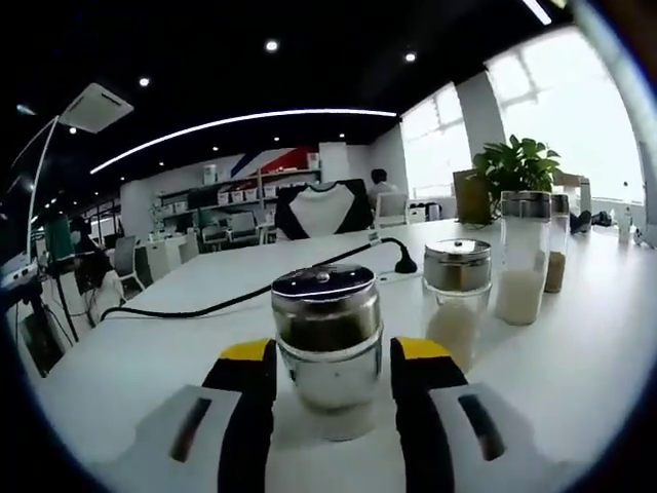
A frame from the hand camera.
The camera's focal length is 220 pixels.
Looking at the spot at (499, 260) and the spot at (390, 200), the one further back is the spot at (390, 200).
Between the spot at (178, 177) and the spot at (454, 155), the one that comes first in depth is the spot at (454, 155).
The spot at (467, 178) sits 0.8 meters from the camera.
